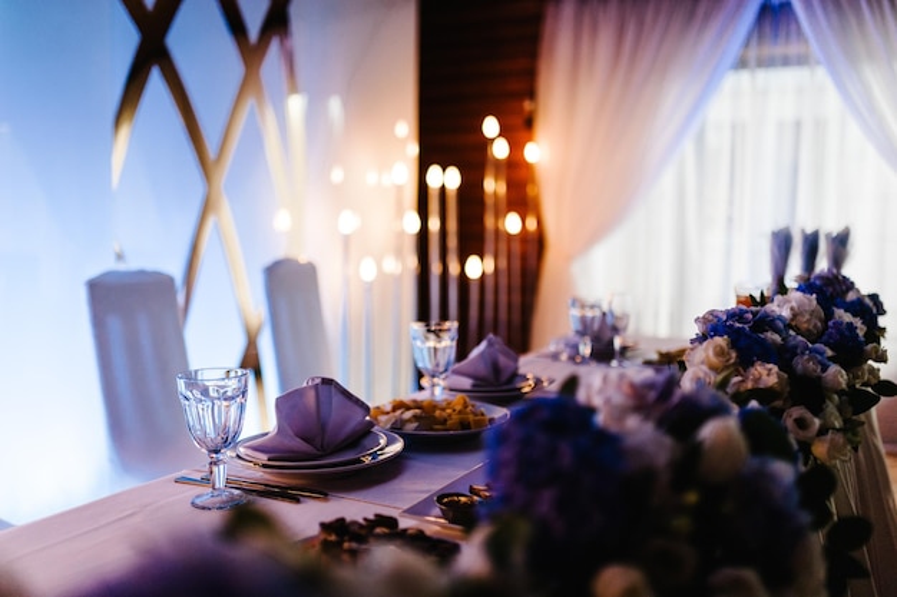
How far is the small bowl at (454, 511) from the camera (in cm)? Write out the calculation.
Edge pixels: (435, 500), (478, 500)
Real size ≈ 5.5 cm
Size in pixels = 478 − 435 = 43 px
Focal length ≈ 810 px
Distance from the camera = focal length × real size / size in pixels = 810 × 5.5 / 43 = 103.6 cm
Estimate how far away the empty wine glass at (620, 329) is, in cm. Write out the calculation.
Edge pixels: (618, 292), (618, 365)
Real size ≈ 21.4 cm
Size in pixels = 365 − 292 = 73 px
Distance from the camera = focal length × real size / size in pixels = 810 × 21.4 / 73 = 237.5 cm
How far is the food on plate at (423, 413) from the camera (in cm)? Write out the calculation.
Edge pixels: (370, 417), (483, 411)
Real size ≈ 21.2 cm
Size in pixels = √((483 − 370)² + (417 − 411)²) = 113 px
Distance from the camera = focal length × real size / size in pixels = 810 × 21.2 / 113 = 152.0 cm
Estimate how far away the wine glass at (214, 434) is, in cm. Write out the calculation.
Edge pixels: (212, 367), (212, 510)
Real size ≈ 20.3 cm
Size in pixels = 510 − 367 = 143 px
Distance from the camera = focal length × real size / size in pixels = 810 × 20.3 / 143 = 115.0 cm
